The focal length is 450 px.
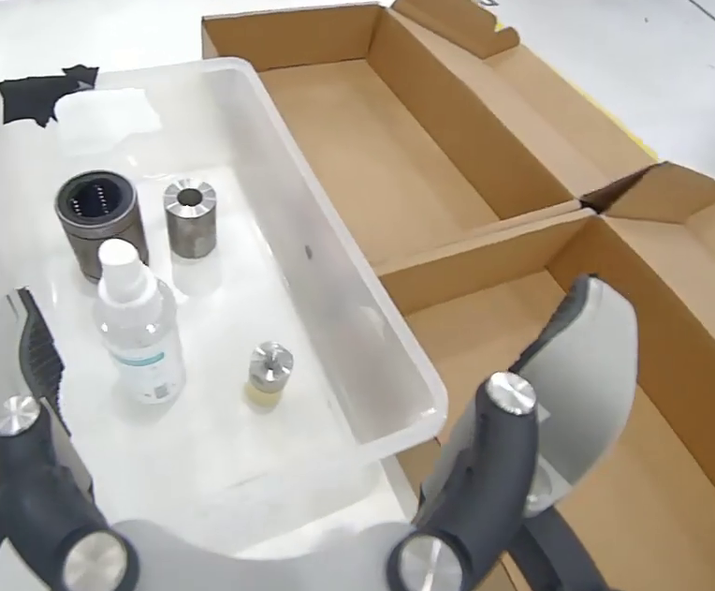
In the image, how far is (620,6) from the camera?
2682mm

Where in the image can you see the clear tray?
[345,251]

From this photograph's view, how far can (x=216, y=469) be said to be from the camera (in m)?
0.265

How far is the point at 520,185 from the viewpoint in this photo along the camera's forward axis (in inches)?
15.87

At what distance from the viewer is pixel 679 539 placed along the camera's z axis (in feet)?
1.027

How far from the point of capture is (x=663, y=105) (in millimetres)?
2041

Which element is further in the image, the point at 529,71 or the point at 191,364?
the point at 529,71

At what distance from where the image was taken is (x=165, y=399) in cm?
26.9

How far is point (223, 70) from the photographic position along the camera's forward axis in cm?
31.7

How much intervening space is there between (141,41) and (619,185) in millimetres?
505

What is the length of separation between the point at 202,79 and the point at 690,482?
451mm

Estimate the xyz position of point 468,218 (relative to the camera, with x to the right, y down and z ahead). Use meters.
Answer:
(0.097, -0.070, 0.420)

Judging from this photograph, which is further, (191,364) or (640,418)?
(640,418)

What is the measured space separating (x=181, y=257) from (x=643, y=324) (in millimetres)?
347

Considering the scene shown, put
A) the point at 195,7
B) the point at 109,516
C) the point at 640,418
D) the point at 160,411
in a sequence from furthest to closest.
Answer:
the point at 195,7 → the point at 640,418 → the point at 160,411 → the point at 109,516

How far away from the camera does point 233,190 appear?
37.6 cm

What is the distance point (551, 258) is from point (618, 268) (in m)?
0.053

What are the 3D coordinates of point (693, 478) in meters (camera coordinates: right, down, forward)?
(0.229, 0.125, 0.339)
